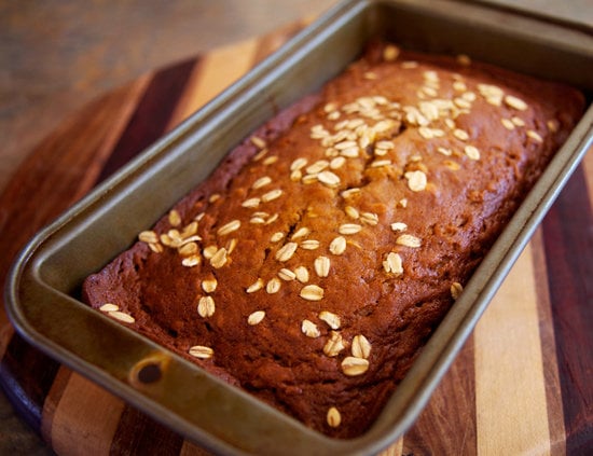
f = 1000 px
Of the spot at pixel (559, 65) and the baked bread at (342, 233), the more distant from the viewpoint is the spot at pixel (559, 65).
In camera coordinates, the spot at pixel (581, 258) has a depth of 41.7 cm.
The camera sees the spot at pixel (545, 272) at a depth of 41.3 cm.
Measured in 3D, the distance from the baked bread at (342, 233) to the spot at pixel (545, 272) is 9.4 cm.
